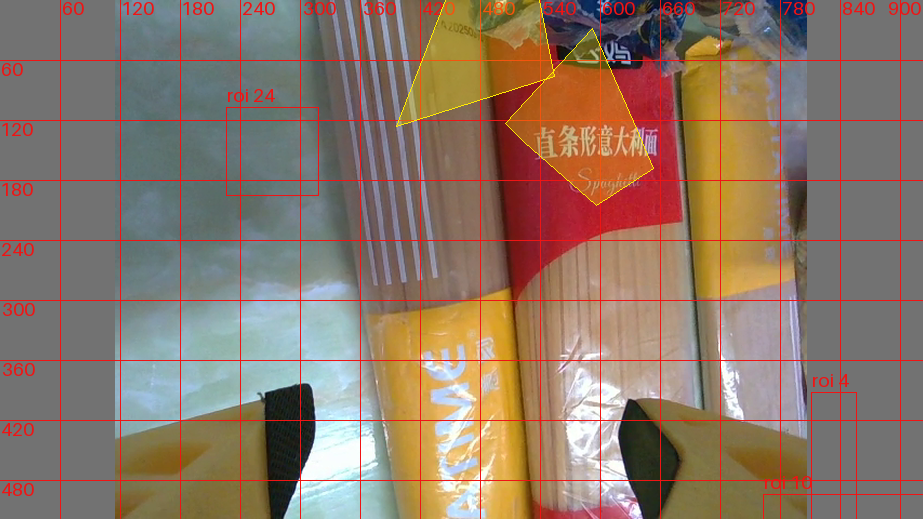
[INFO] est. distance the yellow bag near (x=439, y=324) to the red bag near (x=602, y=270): 6.8 centimeters
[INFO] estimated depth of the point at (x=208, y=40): 14.5 centimeters
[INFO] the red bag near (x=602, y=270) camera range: 17.0 centimeters
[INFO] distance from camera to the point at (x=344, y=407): 17.0 centimeters
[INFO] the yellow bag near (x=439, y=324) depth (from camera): 15.6 centimeters
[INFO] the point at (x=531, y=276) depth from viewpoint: 16.8 centimeters
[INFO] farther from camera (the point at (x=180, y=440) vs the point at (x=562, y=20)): The point at (x=562, y=20)
